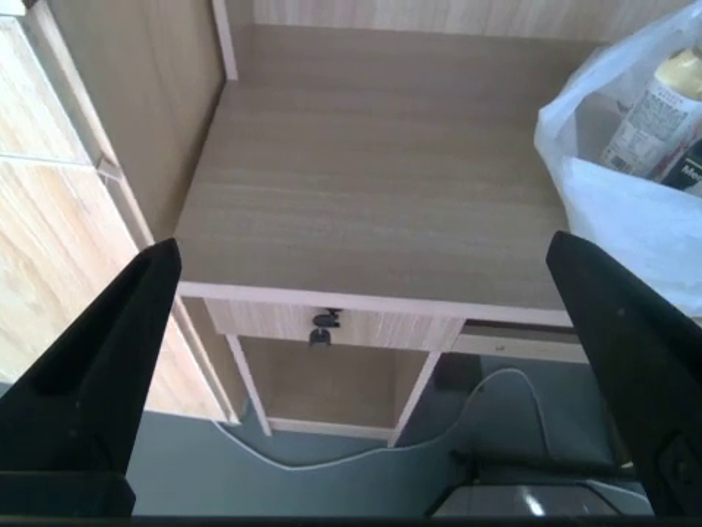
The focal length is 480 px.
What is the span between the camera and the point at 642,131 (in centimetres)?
52.4

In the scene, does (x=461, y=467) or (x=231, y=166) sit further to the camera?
(x=461, y=467)

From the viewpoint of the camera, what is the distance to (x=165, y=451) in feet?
3.390

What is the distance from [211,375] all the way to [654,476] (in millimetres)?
802

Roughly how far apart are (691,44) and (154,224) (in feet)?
1.824

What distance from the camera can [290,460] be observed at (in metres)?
1.040

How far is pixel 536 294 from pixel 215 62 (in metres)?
0.474

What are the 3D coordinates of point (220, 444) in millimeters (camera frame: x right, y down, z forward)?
(-293, 401, 1048)

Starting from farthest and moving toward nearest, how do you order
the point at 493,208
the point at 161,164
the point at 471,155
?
the point at 471,155, the point at 493,208, the point at 161,164

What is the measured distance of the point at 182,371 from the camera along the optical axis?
790 mm

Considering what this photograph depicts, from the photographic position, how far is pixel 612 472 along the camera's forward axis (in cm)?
107.3

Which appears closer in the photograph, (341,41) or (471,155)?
(471,155)

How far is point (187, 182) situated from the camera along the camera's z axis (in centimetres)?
57.5

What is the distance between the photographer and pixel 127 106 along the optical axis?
1.389 feet

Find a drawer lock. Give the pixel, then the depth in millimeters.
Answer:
(321, 325), 511 millimeters

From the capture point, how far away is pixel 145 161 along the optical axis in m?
0.472

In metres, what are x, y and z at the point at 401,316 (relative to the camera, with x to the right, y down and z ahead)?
(0.052, 0.058, 0.532)

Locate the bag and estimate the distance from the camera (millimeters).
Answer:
(669,220), 429 millimeters

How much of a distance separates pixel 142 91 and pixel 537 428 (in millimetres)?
1051
